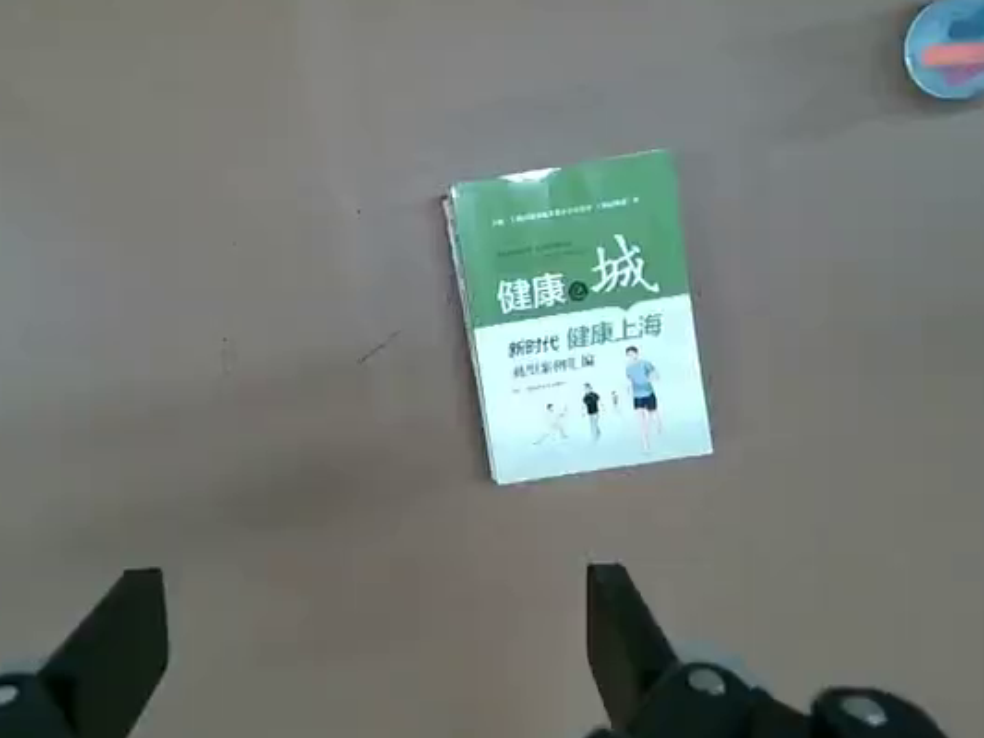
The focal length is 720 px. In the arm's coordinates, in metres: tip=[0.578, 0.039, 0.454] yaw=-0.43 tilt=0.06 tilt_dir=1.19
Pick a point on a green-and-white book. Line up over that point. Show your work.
Green-and-white book: pixel (576, 312)
Where the gripper would land: (415, 354)
Error right in the image ≈ 0.127 m
Error up in the image ≈ 0.036 m
Image right, in the arm's axes = (cos(yaw), sin(yaw)) = (cos(-0.43), sin(-0.43)) = (0.909, -0.417)
Image up, in the arm's axes = (-sin(yaw), cos(yaw)) = (0.417, 0.909)
Move = error right × image right + error up × image up = 0.127 × (0.909, -0.417) + 0.036 × (0.417, 0.909) = (0.130, -0.020) m
Target = tip + move = (0.578, 0.039) + (0.130, -0.020) = (0.708, 0.019) m
Distance to move = √(0.130² + (-0.020)²) = 0.132 m
Lined up before the move (within 0.02 m)? 0.132 ≥ 0.02, so no
